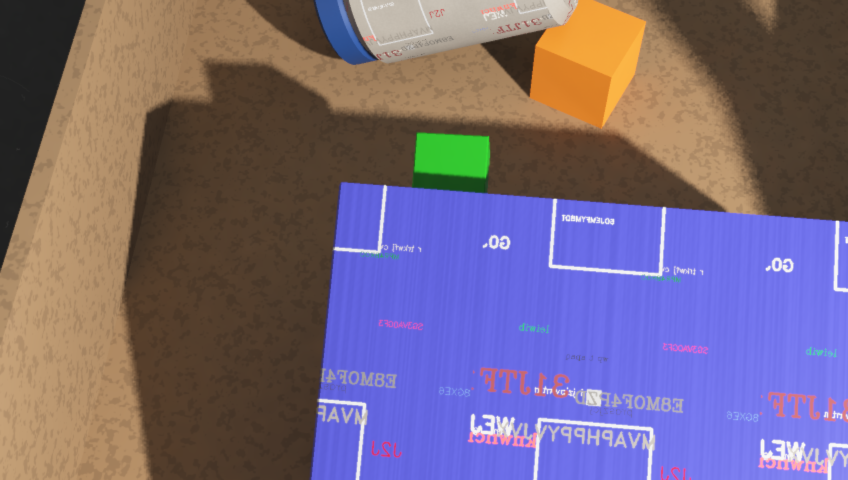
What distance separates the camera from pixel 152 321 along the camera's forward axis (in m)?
0.58

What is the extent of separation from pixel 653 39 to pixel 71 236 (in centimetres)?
32.2

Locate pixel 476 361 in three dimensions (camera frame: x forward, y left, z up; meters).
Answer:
(0.462, -0.019, -0.044)

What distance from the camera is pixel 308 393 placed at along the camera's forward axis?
56.0 cm

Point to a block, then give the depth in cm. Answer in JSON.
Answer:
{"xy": [451, 162], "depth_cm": 50.4}

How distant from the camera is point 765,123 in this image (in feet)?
2.10

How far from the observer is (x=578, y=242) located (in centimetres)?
46.9

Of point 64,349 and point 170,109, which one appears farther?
point 170,109

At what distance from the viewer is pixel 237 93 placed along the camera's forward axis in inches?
25.57

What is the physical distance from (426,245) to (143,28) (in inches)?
7.82

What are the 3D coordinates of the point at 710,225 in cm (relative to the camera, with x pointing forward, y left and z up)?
(46.8, -10.4, 0.5)

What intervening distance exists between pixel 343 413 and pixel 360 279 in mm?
49

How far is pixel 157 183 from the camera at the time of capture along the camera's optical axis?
620mm

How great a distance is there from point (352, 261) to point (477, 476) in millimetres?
90

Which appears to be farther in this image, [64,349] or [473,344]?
[64,349]

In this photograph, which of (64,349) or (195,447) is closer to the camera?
(64,349)

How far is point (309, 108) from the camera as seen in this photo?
0.64 m

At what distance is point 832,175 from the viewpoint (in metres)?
0.62
